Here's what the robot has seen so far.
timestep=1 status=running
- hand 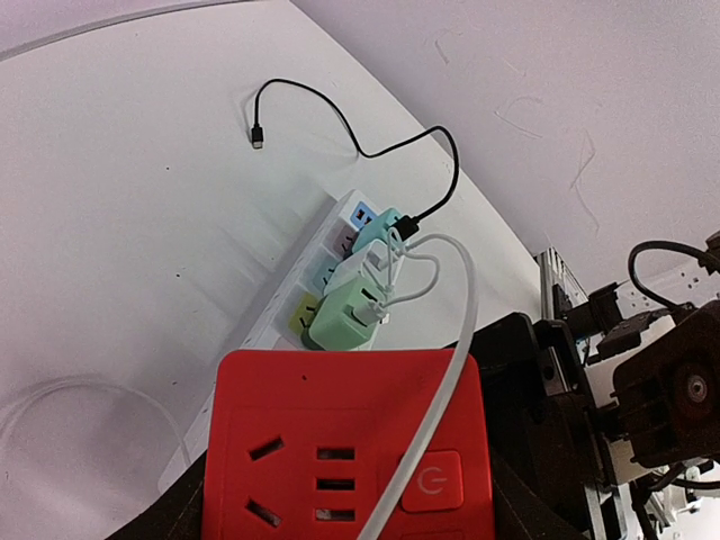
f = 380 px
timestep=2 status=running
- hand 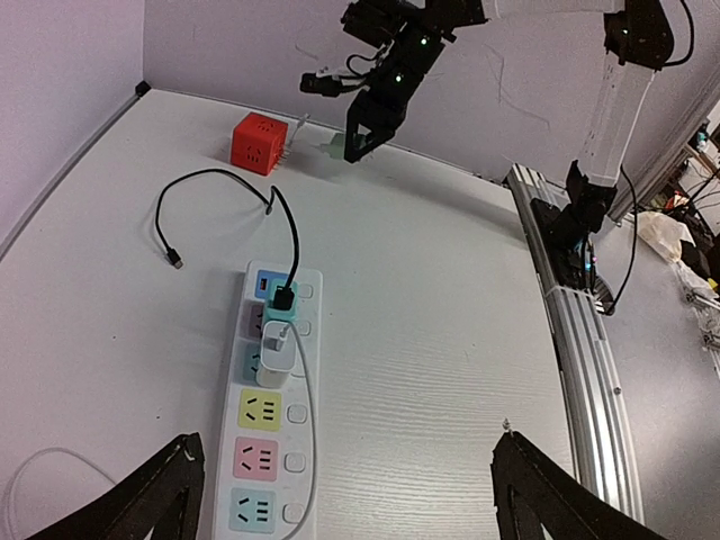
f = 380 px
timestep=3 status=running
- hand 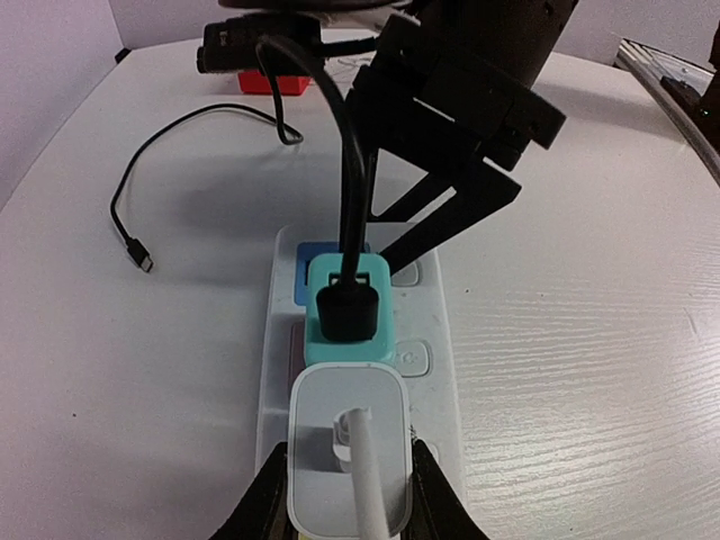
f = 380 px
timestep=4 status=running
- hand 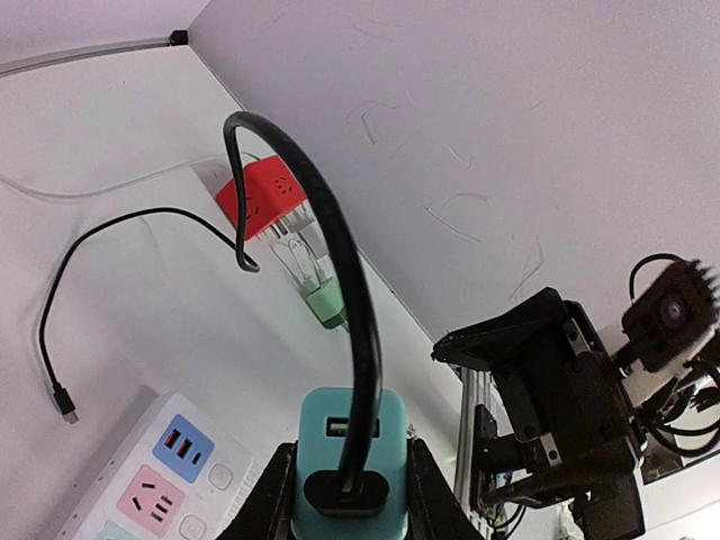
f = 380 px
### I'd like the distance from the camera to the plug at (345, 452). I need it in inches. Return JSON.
{"answer_in": 2.7}

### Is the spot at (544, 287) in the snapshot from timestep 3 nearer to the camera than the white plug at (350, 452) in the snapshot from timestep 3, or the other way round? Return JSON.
{"answer": "white plug at (350, 452) in the snapshot from timestep 3"}

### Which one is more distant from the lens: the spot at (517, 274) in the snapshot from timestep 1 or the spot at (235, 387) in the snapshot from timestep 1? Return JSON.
{"answer": "spot at (517, 274) in the snapshot from timestep 1"}

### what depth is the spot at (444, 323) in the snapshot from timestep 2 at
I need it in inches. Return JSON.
{"answer_in": 17.3}

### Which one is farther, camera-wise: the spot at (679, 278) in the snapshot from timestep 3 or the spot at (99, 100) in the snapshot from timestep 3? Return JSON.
{"answer": "spot at (99, 100) in the snapshot from timestep 3"}

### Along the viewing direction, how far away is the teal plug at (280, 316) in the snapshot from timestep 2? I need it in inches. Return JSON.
{"answer_in": 11.8}

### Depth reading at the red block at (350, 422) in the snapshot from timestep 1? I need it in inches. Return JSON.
{"answer_in": 3.0}

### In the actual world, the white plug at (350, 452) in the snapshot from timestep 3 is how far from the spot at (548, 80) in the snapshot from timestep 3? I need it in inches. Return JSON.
{"answer_in": 16.7}

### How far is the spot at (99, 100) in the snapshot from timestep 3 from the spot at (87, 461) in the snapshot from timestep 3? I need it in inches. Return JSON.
{"answer_in": 14.9}

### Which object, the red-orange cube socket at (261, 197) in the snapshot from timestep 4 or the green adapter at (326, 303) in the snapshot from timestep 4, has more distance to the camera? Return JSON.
{"answer": "green adapter"}

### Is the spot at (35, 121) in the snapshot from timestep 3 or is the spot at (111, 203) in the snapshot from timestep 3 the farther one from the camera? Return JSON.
{"answer": "spot at (35, 121) in the snapshot from timestep 3"}

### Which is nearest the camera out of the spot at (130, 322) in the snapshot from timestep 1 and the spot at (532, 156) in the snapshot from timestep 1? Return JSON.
{"answer": "spot at (130, 322) in the snapshot from timestep 1"}

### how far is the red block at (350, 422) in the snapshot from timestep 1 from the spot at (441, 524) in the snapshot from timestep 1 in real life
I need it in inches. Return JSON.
{"answer_in": 1.1}

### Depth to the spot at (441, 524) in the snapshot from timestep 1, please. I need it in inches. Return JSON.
{"answer_in": 2.5}

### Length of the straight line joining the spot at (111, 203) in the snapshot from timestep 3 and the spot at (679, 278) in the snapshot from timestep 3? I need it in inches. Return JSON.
{"answer_in": 16.2}

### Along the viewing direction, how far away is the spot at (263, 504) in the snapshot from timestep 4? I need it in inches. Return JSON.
{"answer_in": 2.5}

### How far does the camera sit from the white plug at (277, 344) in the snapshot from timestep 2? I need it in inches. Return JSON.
{"answer_in": 11.2}

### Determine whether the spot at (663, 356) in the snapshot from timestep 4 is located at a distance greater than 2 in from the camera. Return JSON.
{"answer": true}

